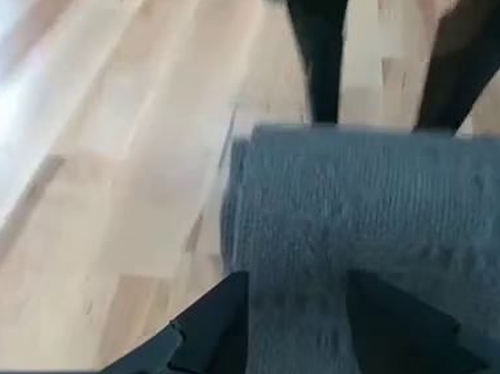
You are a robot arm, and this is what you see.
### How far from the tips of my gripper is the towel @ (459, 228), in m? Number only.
0.040

